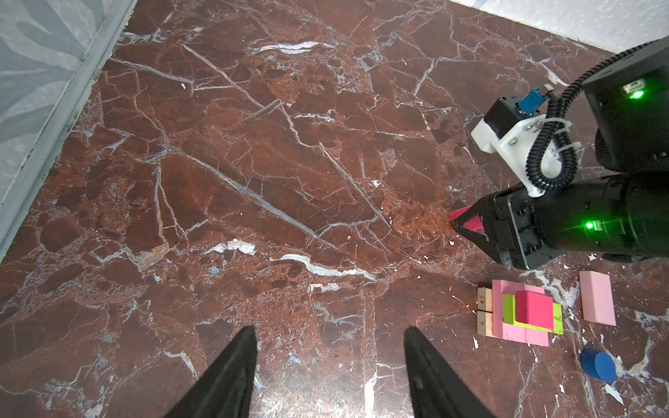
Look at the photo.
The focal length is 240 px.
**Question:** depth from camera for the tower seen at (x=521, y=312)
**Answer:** 24.4 centimeters, roughly.

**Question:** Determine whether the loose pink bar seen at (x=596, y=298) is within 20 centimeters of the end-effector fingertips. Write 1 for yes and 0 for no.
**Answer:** 0

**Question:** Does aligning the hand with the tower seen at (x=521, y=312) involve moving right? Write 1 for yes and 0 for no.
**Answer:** 1

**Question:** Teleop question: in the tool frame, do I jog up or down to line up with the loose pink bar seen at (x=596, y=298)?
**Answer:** It's down in the gripper's frame.

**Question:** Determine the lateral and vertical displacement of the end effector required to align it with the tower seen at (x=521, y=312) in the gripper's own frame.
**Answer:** Move the gripper 19.9 centimeters to the right and 11.3 centimeters down.

